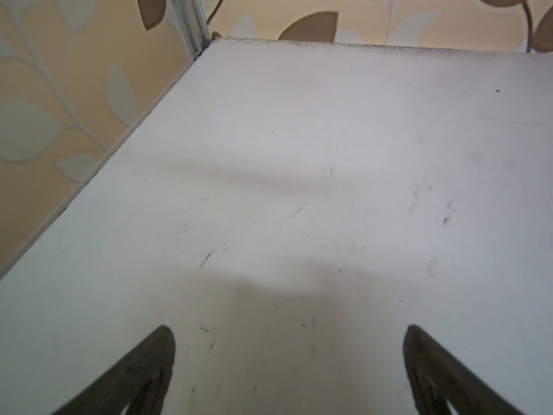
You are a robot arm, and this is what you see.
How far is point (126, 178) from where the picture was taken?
Depth: 0.25 m.
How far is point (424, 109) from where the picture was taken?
Depth: 0.25 m.
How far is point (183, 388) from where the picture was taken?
Depth: 0.14 m.
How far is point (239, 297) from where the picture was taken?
Depth: 0.16 m.
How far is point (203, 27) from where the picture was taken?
Depth: 0.40 m.
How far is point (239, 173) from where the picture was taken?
Depth: 0.23 m.
